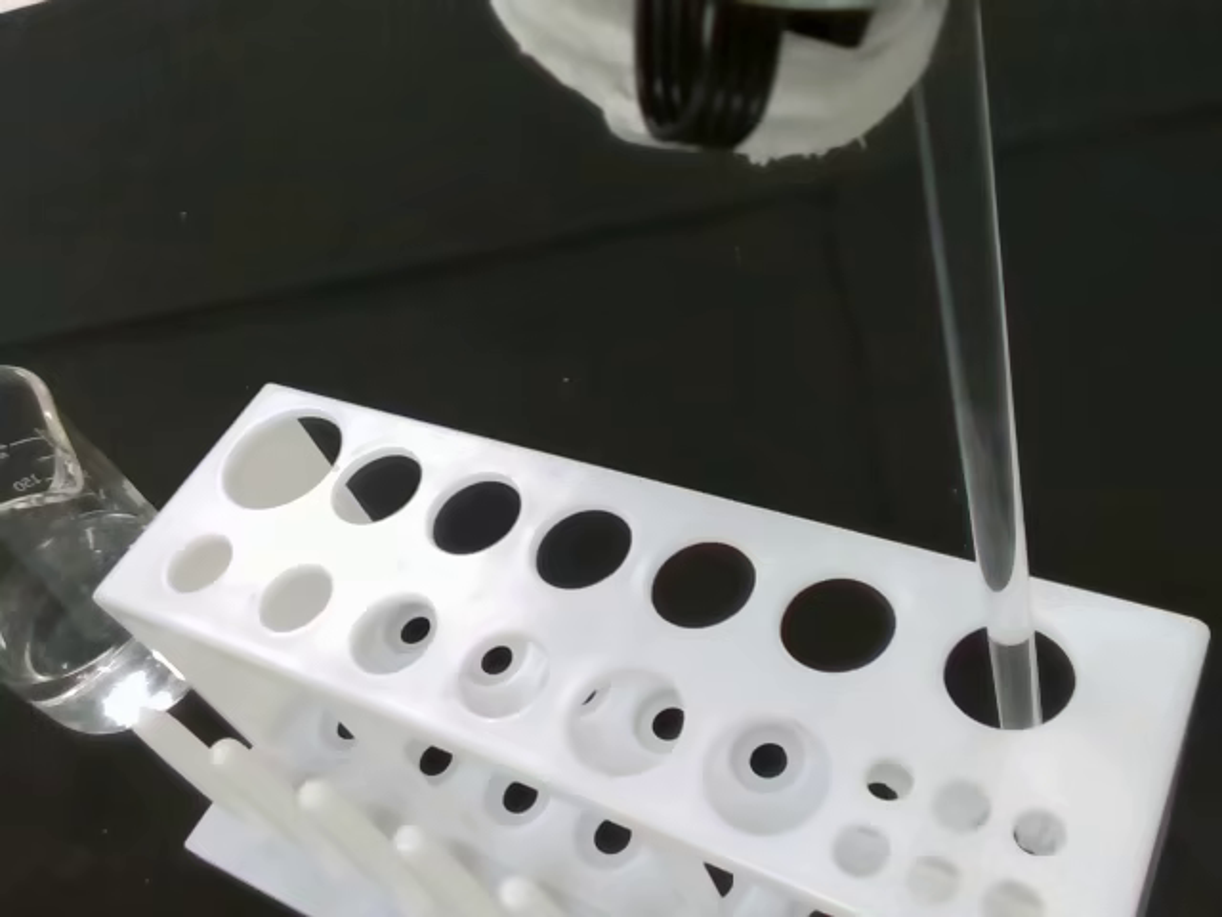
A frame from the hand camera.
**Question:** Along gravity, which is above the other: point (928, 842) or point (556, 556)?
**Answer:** Point (928, 842)

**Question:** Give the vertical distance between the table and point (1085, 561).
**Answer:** 0.000 m

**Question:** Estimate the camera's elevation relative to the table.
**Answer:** 0.284 m

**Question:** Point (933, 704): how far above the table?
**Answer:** 0.090 m

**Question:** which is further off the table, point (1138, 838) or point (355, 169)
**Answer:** Point (1138, 838)

